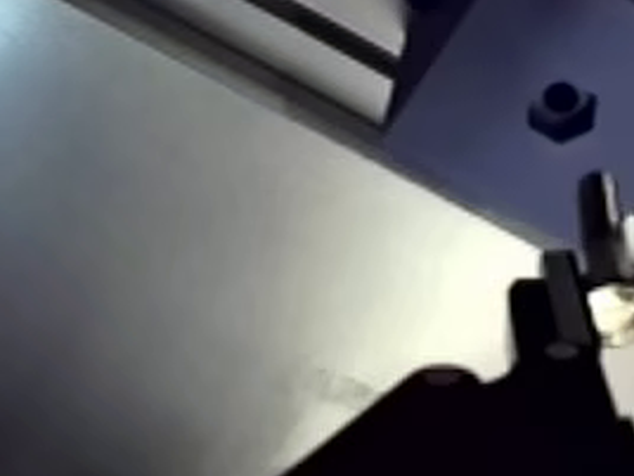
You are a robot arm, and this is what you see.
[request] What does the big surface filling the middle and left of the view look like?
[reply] It is a smooth, plain silvery-grey surface that looks like metal, with a bright glare on it.
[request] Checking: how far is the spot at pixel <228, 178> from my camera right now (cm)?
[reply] Looks like 34.7 cm.
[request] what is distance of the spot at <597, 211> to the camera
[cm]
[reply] It's roughly 18.4 cm from the lens.
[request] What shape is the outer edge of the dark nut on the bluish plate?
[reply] It looks hexagonal.
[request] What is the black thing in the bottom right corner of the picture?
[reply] It appears to be part of the robot's gripper, seen as a dark silhouette.
